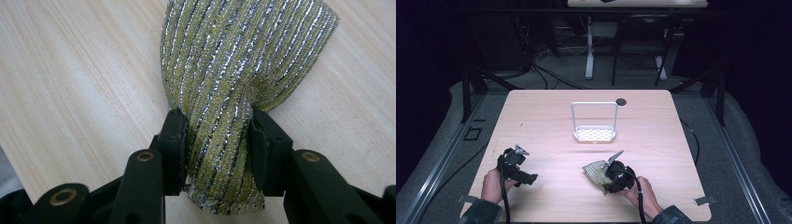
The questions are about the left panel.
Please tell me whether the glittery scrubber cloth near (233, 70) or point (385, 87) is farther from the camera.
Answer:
point (385, 87)
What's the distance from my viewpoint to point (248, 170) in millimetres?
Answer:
88mm
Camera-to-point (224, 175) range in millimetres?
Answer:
86mm
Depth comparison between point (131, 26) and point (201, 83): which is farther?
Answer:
point (131, 26)
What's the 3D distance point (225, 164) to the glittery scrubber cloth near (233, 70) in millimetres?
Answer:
39mm
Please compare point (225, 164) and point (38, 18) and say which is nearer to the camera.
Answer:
point (225, 164)
